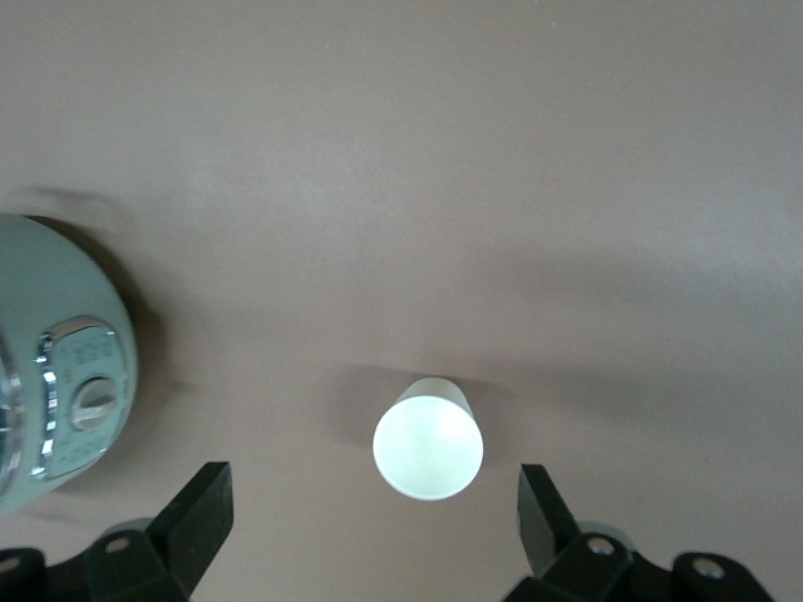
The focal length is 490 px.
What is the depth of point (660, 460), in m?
0.407
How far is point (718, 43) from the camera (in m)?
0.356
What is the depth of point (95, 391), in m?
0.359
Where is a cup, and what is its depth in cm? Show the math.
Pixel: (427, 439)
Edge pixels: (391, 406), (472, 480)
Apparent size = √((472 − 391)² + (480 − 406)²) = 110 px
Real size ≈ 7.7 cm
Distance from the camera = focal length × real size ÷ apparent size = 490 × 7.7 ÷ 110 = 34.3 cm
